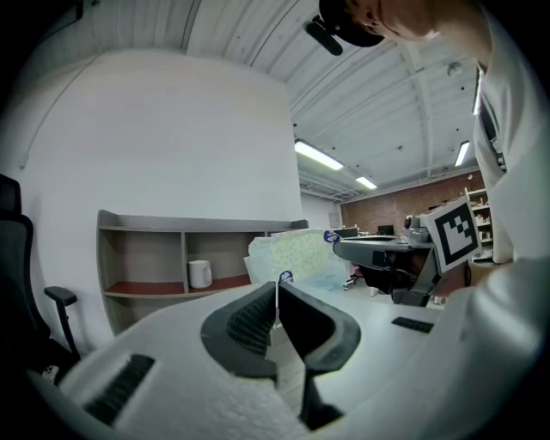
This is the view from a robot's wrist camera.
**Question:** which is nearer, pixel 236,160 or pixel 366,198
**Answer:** Pixel 236,160.

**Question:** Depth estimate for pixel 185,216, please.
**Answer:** Roughly 18.3 inches.

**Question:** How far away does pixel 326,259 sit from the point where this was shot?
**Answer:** Roughly 7.2 inches.

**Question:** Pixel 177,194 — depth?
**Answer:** Roughly 17.9 inches.

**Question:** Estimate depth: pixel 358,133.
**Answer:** Roughly 69.5 inches.

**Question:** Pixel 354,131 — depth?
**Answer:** Roughly 68.8 inches.

